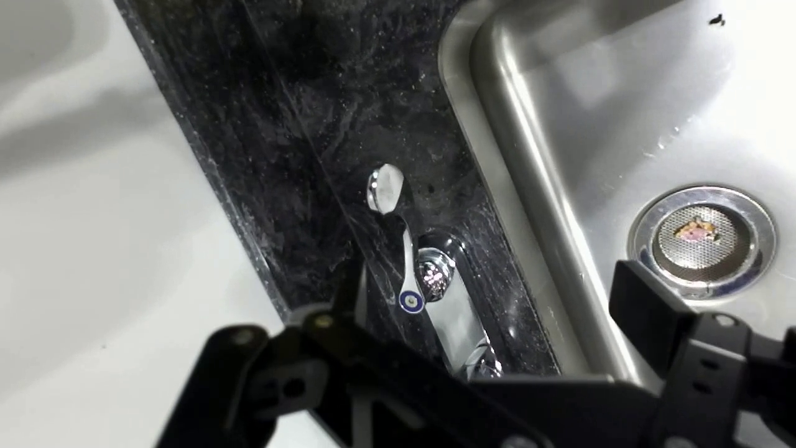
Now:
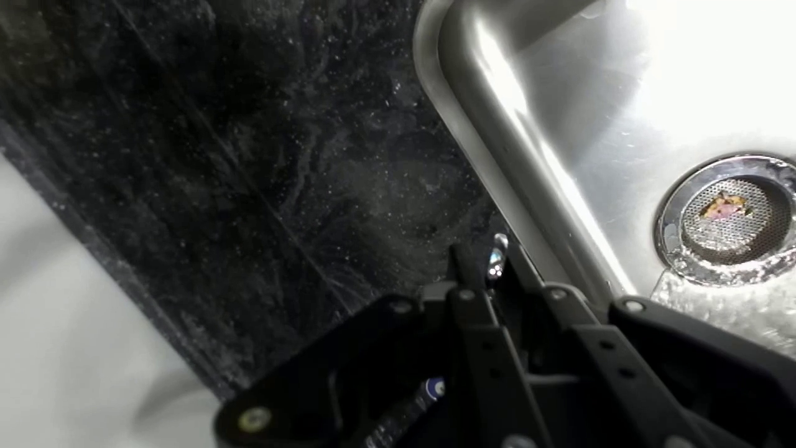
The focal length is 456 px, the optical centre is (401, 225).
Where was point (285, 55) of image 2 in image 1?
[346, 39]
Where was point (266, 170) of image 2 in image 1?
[317, 123]
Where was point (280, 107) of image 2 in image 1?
[336, 77]
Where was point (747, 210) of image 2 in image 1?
[716, 237]
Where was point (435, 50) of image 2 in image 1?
[466, 54]
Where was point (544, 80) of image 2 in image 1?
[554, 93]
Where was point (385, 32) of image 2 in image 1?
[420, 34]
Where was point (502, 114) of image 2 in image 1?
[513, 116]
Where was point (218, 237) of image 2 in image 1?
[274, 162]
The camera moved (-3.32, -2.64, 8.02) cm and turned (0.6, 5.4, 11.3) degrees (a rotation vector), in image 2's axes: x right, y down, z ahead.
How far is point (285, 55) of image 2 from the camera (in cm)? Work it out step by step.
Same point in image 1: (346, 39)
Lens distortion: small
Without the rotation = (346, 39) rotated by (-0.6, -5.4, -11.3) degrees = (267, 60)
Disparity in x = 267 - 285 = -18 px
Pixels from centre = 267 - 401 = -134 px
Depth = (focal length * move right - pixels from centre * move ahead) / disparity = (456 * (-3.32) - (-134) * 8.02) / (-18) = (-1513.92 - (-1074.68)) / (-18) = -439.24 / (-18) = 24.4 cm
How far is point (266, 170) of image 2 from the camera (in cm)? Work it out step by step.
Same point in image 1: (317, 123)
Lens distortion: small
Without the rotation = (317, 123) rotated by (-0.6, -5.4, -11.3) degrees = (254, 149)
Disparity in y = 149 - 170 = -21 px
Pixels from centre = 149 - 225 = -76 px
Depth = (focal length * move down - pixels from centre * move ahead) / disparity = (456 * (-2.64) - (-76) * 8.02) / (-21) = (-1203.84 - (-609.52)) / (-21) = -594.32 / (-21) = 28.3 cm
